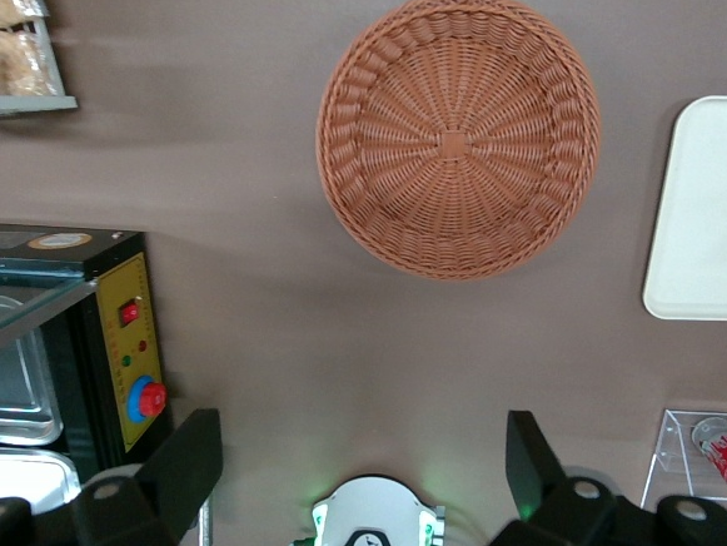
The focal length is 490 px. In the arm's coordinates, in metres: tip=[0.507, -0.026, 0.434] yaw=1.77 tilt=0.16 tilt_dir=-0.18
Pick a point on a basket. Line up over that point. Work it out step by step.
Basket: at (458, 134)
Where the gripper would land: (411, 195)
Offset right in the image ≈ 0.052 m
Offset up in the image ≈ 0.068 m
Image right, in the arm's axes = (cos(yaw), sin(yaw)) = (cos(1.77), sin(1.77)) = (-0.198, 0.980)
Image up, in the arm's axes = (-sin(yaw), cos(yaw)) = (-0.980, -0.198)
Move = offset right * image right + offset up * image up = 0.052 * (-0.198, 0.980) + 0.068 * (-0.980, -0.198) = (-0.077, 0.037) m
Goal = tip + move = (0.507, -0.026) + (-0.077, 0.037) = (0.430, 0.011) m
Length of the move = sqrt((-0.077)^2 + 0.037^2) = 0.085 m
Lined up before the move (within 0.02 m)? 0.085 >= 0.02, so no
